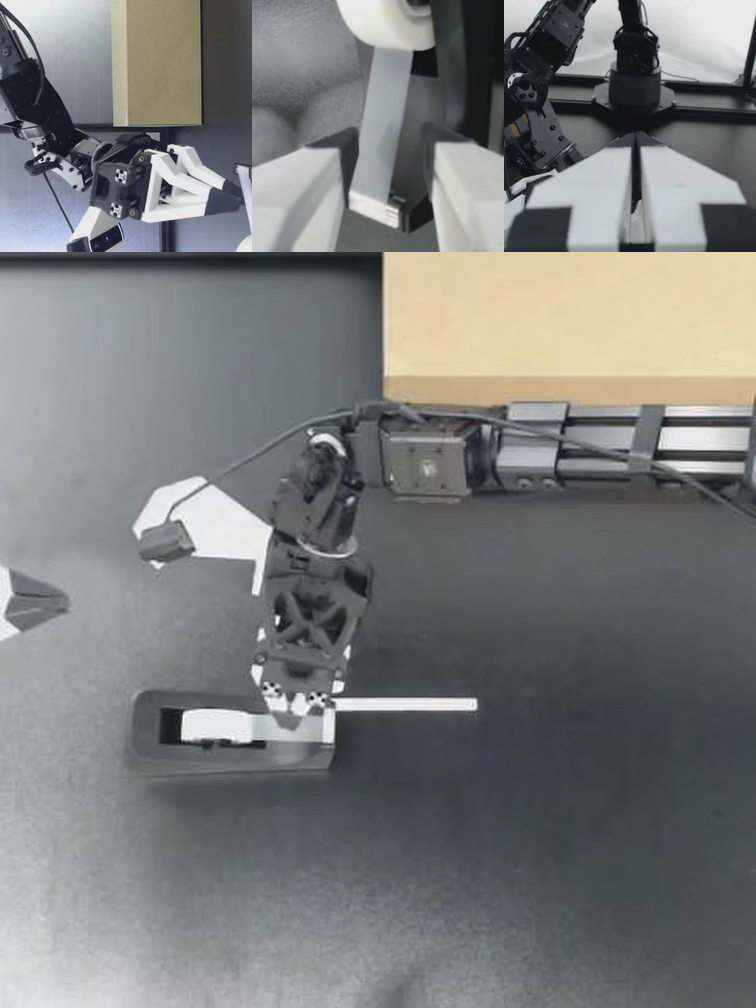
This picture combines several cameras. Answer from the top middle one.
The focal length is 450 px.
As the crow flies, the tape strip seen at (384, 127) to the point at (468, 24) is 46 mm.
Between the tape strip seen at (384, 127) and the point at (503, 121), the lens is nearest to the tape strip seen at (384, 127).
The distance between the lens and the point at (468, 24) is 151 mm.
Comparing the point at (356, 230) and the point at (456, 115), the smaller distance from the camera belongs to the point at (456, 115).
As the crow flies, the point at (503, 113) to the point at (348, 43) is 97 mm.
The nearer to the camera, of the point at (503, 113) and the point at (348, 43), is the point at (503, 113).
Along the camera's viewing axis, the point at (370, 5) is 145 mm out.
